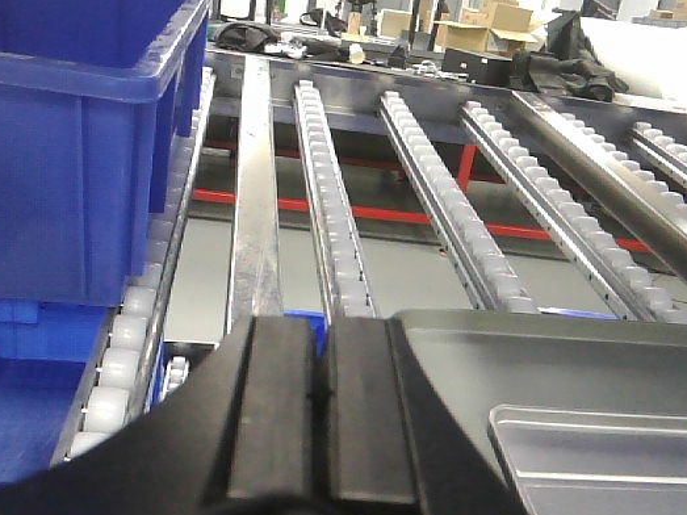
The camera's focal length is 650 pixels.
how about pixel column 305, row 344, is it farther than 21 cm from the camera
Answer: No
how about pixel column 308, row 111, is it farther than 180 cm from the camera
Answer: No
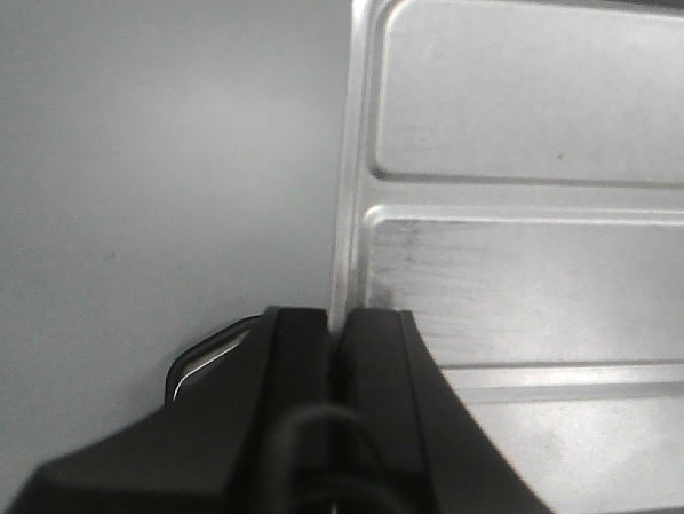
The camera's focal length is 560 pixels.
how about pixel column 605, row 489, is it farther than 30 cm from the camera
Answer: No
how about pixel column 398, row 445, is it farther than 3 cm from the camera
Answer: Yes
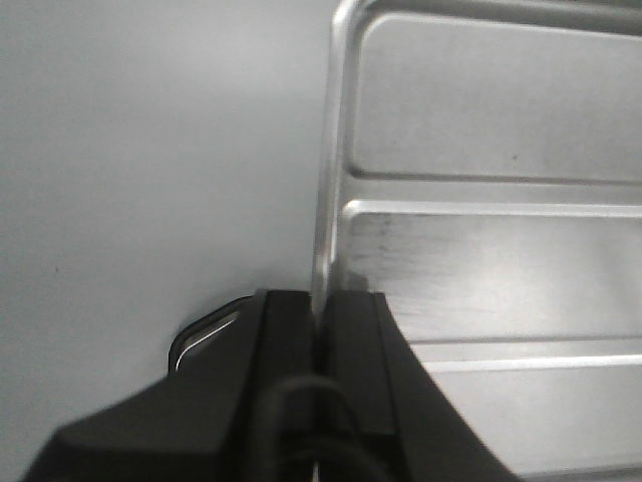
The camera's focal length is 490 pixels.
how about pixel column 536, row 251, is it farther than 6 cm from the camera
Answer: Yes
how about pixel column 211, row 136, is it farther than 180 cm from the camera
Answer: No
